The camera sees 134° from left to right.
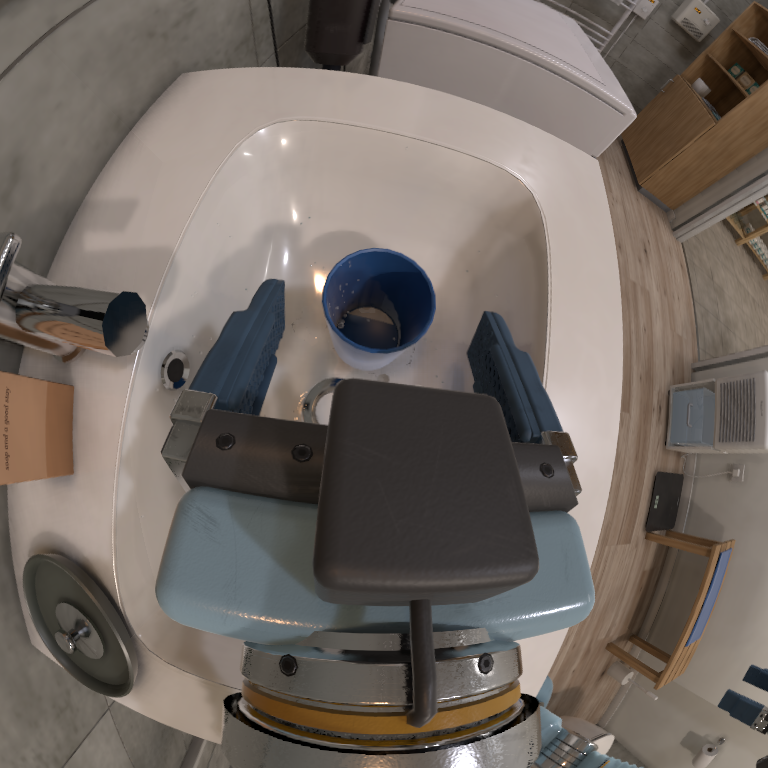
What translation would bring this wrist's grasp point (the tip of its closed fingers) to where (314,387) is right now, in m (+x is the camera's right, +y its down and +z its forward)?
(-0.059, 0.035, 0.123)

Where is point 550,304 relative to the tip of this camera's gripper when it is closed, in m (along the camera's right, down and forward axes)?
(0.116, -0.023, 0.048)

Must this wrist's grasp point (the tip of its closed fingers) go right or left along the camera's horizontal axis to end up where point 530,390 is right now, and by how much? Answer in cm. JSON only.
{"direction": "right", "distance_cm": 5.4}

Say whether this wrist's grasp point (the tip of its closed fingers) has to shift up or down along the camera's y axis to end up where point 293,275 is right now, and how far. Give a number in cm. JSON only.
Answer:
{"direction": "up", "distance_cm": 6.8}

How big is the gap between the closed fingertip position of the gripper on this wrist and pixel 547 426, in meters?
0.091

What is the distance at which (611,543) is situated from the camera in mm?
1092

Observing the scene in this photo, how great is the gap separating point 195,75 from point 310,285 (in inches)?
11.29

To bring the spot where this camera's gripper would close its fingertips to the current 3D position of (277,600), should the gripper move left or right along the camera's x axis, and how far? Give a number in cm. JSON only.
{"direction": "left", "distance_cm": 1.7}

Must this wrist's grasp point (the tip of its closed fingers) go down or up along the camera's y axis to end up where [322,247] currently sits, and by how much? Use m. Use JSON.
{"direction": "up", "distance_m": 0.093}

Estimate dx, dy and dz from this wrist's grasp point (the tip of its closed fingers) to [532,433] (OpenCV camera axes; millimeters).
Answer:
(49, 48, -56)

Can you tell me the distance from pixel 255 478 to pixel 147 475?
18.3cm

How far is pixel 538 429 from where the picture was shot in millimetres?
100

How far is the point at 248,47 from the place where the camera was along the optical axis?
26.4 cm

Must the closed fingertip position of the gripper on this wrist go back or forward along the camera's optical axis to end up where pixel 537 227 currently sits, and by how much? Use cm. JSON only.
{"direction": "forward", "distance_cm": 6.4}

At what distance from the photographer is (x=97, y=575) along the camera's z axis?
136 millimetres

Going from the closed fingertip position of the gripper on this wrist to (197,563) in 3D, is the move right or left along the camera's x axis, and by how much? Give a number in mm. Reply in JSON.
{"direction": "left", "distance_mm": 33}

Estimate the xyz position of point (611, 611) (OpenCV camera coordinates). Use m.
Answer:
(1.117, 1.117, 1.056)

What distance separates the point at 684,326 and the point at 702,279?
64.1cm

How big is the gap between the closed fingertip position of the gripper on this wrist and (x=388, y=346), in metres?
0.135

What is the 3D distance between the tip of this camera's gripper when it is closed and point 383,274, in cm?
9.1
